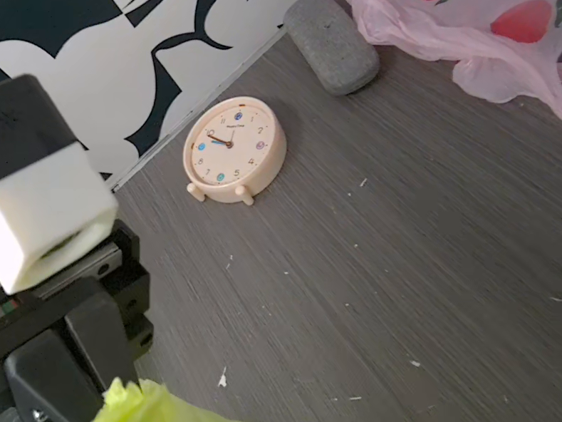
| the surface at (555,174) camera depth | 50.1 centimeters |
| the surface at (289,197) camera depth | 58.0 centimeters |
| the surface at (216,244) camera depth | 58.8 centimeters |
| the surface at (328,89) camera depth | 59.9 centimeters |
| the surface at (465,356) camera depth | 46.3 centimeters |
| the surface at (268,97) camera depth | 65.0 centimeters |
| the surface at (23,340) depth value | 15.2 centimeters |
